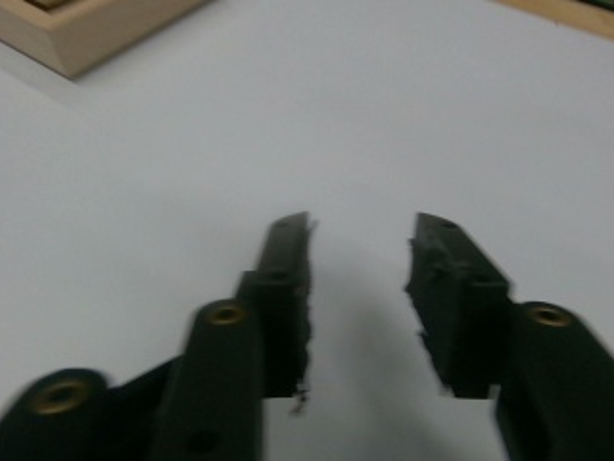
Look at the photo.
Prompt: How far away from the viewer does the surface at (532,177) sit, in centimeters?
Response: approx. 20 cm

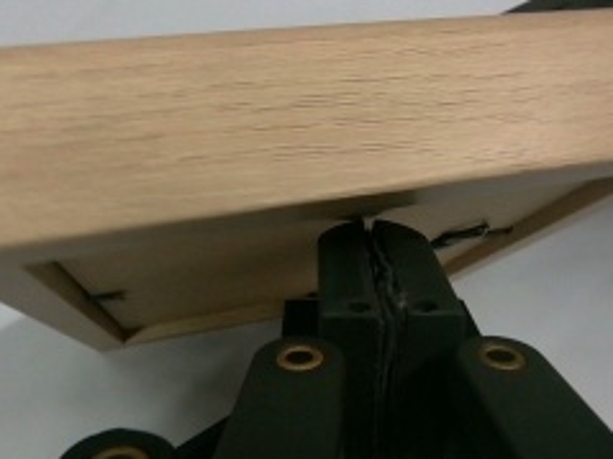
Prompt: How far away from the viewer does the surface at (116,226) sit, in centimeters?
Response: approx. 8 cm

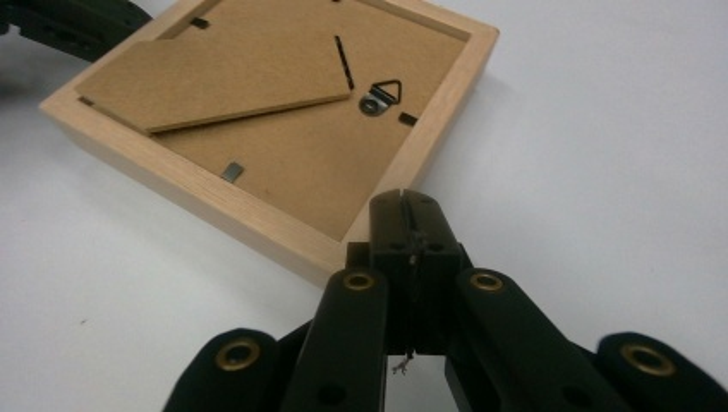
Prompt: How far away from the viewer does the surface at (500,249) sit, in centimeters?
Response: approx. 14 cm

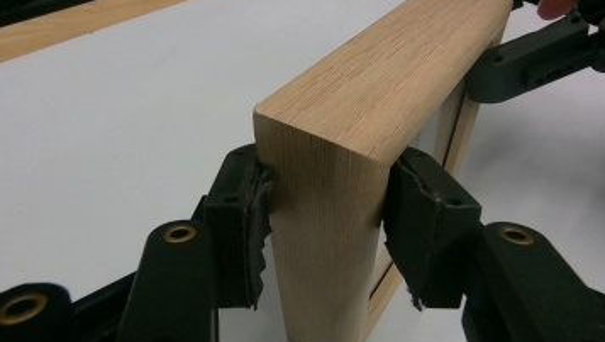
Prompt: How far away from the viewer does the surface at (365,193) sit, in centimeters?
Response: approx. 8 cm

